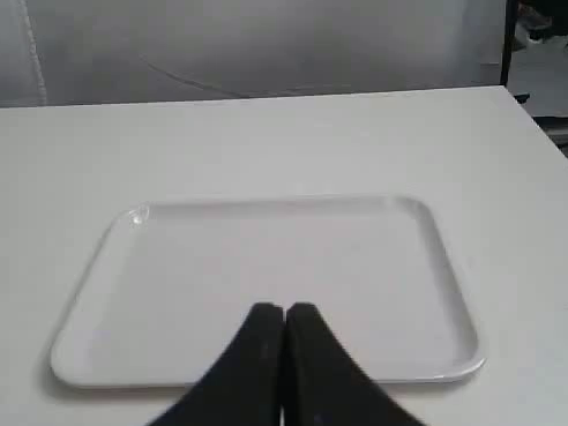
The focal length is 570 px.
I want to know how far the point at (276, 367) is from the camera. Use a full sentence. Judging by eye, the point at (276, 367) is 0.090 metres from the camera.
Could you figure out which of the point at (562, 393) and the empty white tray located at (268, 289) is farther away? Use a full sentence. Out of the point at (562, 393) and the empty white tray located at (268, 289), the one further from the camera is the empty white tray located at (268, 289).
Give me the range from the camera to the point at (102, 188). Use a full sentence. Along the camera's viewing axis, the point at (102, 188) is 0.534 metres out.
